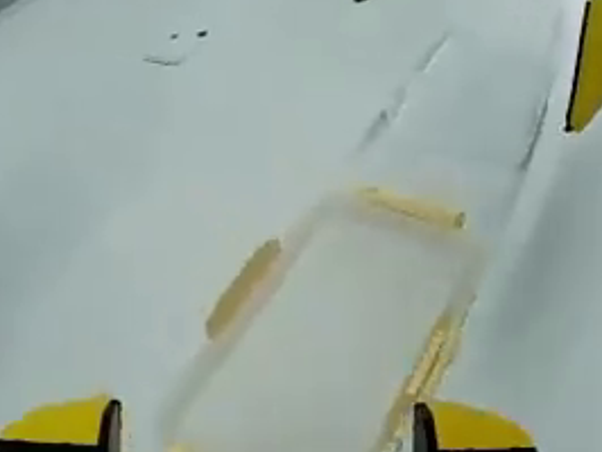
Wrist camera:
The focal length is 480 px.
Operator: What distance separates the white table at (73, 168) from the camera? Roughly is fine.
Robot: 36 centimeters
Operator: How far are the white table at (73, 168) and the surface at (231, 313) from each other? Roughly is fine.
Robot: 22 centimeters
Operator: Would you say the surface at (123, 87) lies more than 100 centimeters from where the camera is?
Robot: No
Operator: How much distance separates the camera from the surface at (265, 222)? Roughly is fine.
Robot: 29 centimeters
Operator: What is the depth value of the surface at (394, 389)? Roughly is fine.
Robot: 22 centimeters
